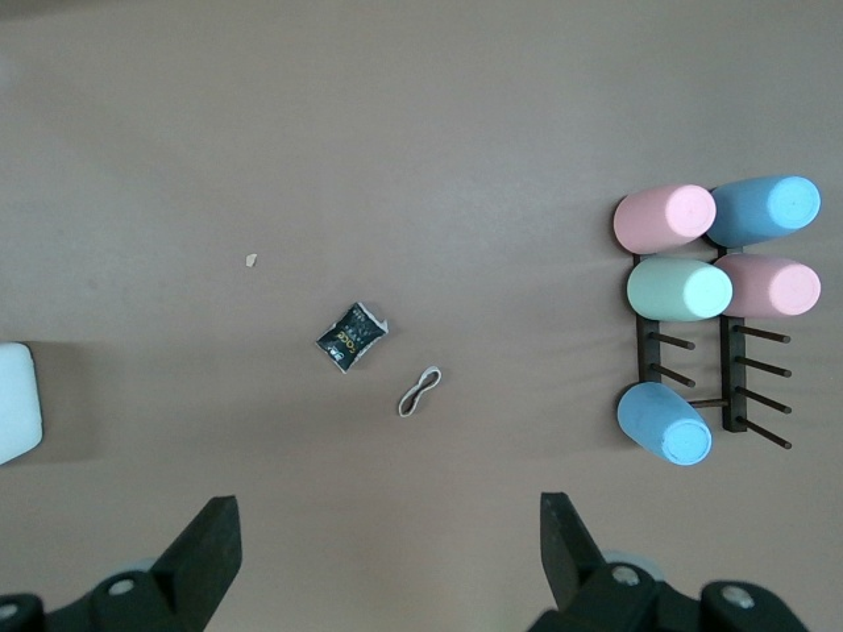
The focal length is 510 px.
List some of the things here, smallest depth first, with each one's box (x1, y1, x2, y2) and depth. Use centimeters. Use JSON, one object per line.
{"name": "pink plastic cup", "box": [614, 184, 715, 254], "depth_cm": 51.9}
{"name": "pink plastic cup", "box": [715, 253, 821, 317], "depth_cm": 51.9}
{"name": "blue plastic cup", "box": [707, 175, 821, 248], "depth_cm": 52.2}
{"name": "mint green cup", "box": [627, 257, 732, 321], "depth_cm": 54.5}
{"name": "blue plastic cup", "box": [618, 382, 713, 466], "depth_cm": 54.6}
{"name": "black snack packet", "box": [316, 303, 389, 373], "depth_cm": 62.1}
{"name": "white plastic object", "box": [0, 342, 42, 463], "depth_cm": 62.2}
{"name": "black cup rack", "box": [636, 246, 792, 449], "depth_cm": 63.6}
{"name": "white rubber band", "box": [398, 366, 443, 417], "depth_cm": 65.7}

